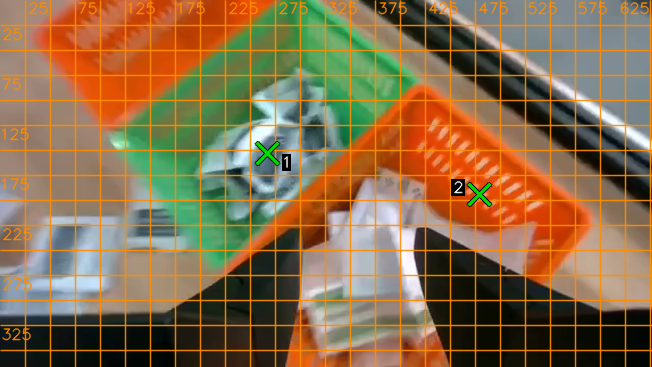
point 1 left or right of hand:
Left
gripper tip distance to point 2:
12.7 cm
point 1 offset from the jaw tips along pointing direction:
12.0 cm
